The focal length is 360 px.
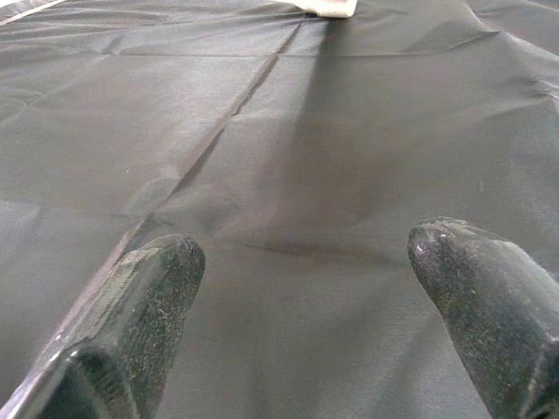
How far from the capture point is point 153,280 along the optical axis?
0.07 metres

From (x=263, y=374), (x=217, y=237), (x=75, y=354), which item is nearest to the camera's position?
(x=75, y=354)

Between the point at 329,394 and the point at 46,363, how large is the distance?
0.10 meters

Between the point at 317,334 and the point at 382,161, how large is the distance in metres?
0.12

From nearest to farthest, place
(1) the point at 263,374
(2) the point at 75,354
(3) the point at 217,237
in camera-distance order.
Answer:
(2) the point at 75,354 < (1) the point at 263,374 < (3) the point at 217,237

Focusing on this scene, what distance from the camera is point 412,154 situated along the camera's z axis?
219 millimetres

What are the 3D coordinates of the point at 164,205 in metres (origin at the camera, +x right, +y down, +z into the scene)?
(-0.068, -0.003, 0.212)

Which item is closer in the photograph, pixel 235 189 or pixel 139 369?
pixel 139 369

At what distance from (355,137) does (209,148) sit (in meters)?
0.10

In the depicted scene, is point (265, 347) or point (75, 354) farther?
point (265, 347)

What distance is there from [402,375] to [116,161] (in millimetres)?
212

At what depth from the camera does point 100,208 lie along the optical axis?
211 millimetres

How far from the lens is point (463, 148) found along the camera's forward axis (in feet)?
0.70

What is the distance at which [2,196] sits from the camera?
22.2cm

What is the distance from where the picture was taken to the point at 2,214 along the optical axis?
7.98 inches

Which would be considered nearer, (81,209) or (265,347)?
(265,347)

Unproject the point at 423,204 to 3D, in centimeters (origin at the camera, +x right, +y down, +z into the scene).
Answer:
(7.8, -0.3, 19.3)

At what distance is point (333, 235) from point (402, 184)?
0.06 metres

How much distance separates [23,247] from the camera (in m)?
0.19

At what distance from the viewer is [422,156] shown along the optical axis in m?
0.22

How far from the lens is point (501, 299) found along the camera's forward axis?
0.217ft

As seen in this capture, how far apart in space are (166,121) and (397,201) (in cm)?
18.2

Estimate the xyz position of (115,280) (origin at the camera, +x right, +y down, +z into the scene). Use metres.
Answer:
(-0.032, 0.014, 0.071)
